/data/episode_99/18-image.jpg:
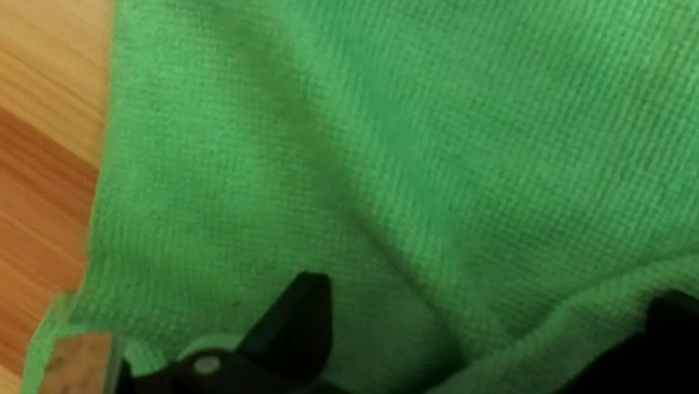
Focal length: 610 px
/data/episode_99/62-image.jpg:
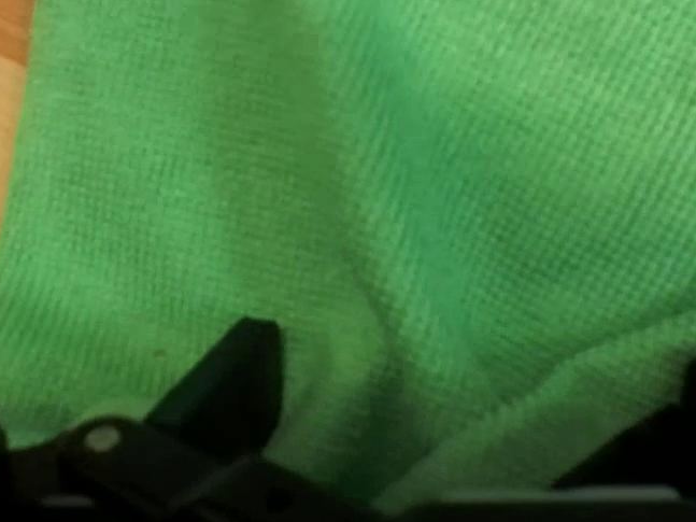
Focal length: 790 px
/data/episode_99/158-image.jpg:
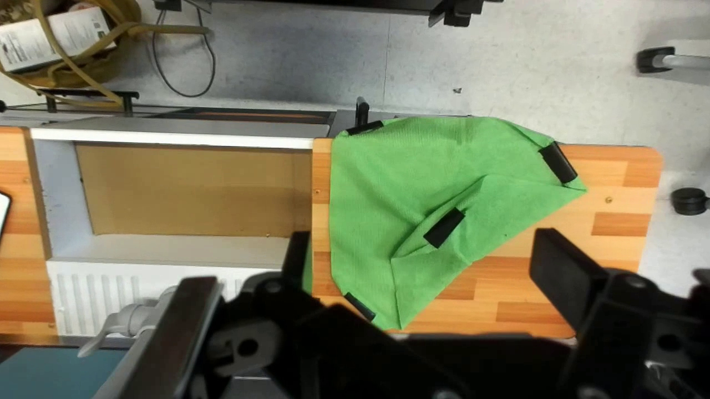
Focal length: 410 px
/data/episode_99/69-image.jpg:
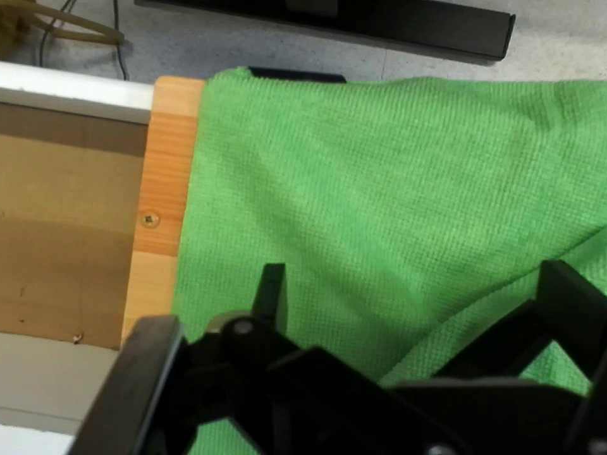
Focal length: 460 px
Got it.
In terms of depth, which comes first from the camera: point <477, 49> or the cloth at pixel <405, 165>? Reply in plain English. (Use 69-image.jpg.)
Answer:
Pretty sure it's the cloth at pixel <405, 165>.
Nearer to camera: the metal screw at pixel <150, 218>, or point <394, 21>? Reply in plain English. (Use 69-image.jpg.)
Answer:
Going with the metal screw at pixel <150, 218>.
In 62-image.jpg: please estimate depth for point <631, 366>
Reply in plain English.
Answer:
I'd say 141 millimetres.
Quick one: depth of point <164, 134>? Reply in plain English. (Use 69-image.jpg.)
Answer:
It's 227 millimetres away.
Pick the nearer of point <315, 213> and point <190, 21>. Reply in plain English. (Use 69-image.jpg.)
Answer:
Point <315, 213>.
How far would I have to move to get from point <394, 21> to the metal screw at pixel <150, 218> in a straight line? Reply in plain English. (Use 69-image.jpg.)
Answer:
Just about 656 millimetres.
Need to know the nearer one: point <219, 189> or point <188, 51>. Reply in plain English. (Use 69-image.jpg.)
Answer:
Point <219, 189>, I think.
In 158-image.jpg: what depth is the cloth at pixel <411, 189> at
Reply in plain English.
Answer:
About 478 millimetres from the camera.
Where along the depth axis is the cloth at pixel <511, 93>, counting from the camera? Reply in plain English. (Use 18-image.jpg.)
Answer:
Looks like 141 millimetres.
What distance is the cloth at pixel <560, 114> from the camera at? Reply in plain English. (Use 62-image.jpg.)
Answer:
The depth is 147 millimetres.
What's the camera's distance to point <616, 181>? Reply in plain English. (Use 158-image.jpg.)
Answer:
About 478 millimetres from the camera.
